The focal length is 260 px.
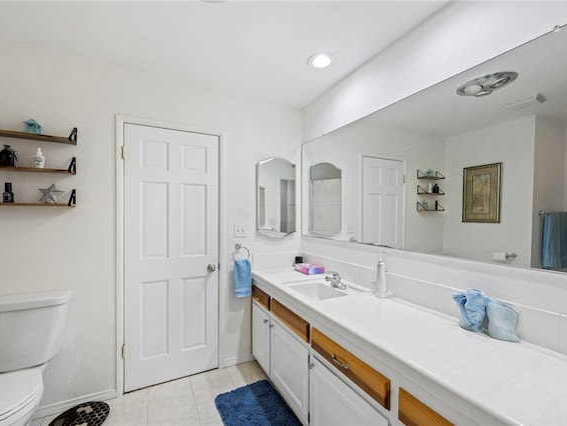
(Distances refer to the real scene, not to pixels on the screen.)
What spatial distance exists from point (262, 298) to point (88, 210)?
145 centimetres

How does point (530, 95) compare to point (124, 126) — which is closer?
point (530, 95)

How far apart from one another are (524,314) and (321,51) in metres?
1.79

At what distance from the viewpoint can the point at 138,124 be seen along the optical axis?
2.02 metres

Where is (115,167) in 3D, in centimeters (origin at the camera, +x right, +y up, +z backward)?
(-123, 33, -194)

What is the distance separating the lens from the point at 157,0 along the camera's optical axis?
134cm

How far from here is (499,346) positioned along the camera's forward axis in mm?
1065

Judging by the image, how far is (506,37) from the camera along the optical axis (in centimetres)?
114

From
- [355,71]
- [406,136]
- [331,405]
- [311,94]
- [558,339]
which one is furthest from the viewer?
[311,94]

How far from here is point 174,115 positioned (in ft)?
7.04

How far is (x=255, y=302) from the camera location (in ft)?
7.64

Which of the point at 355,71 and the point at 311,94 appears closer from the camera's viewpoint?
the point at 355,71

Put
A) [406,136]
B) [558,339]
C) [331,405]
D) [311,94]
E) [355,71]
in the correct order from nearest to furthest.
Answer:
[558,339] < [331,405] < [406,136] < [355,71] < [311,94]

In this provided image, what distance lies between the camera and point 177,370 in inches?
85.3

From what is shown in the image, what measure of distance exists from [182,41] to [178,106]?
579mm

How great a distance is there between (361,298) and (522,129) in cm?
117

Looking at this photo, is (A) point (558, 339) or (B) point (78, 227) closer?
(A) point (558, 339)

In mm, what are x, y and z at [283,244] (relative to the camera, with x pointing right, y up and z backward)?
(-5, -307, -2592)

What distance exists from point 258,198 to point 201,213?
0.53m

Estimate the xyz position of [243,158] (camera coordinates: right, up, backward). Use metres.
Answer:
(-0.37, 0.50, -2.41)

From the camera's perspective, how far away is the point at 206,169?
7.43ft

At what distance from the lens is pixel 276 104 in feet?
8.36

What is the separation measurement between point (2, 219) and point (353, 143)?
241 centimetres
